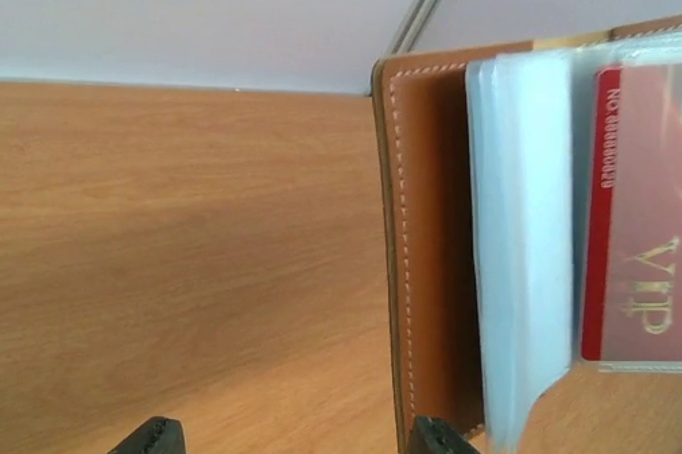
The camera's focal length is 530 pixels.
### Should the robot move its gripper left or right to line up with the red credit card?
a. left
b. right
b.

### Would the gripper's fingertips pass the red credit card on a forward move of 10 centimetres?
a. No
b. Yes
b.

